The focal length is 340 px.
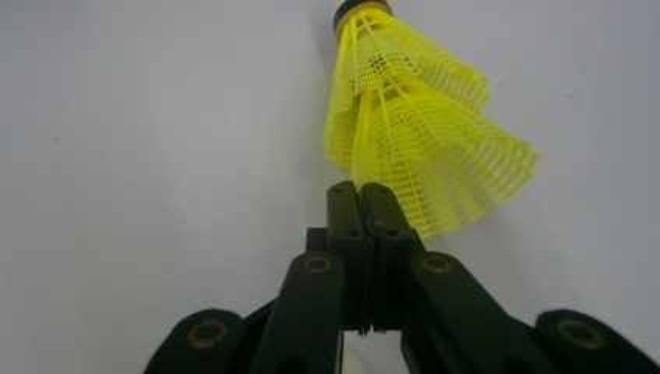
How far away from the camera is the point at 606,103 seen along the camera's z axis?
176 mm

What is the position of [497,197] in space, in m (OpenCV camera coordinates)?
(0.079, 0.005, 0.159)

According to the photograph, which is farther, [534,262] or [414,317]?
[534,262]

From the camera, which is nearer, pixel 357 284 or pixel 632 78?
pixel 357 284

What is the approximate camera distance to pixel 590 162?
0.17m

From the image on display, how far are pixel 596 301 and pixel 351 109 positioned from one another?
0.475 feet

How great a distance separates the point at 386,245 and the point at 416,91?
0.215 feet

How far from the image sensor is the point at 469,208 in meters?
0.15

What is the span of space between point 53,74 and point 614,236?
0.27 meters

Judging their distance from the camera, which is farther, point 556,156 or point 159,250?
point 556,156

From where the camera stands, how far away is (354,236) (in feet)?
0.27

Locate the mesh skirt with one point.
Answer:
(421, 148)

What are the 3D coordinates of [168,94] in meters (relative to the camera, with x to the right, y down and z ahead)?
(-0.074, -0.043, 0.156)

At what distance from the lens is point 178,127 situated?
153 millimetres

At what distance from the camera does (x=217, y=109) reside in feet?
0.51

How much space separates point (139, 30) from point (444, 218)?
16.7cm

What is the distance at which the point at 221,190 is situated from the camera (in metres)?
0.15

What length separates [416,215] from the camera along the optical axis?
14.1 cm
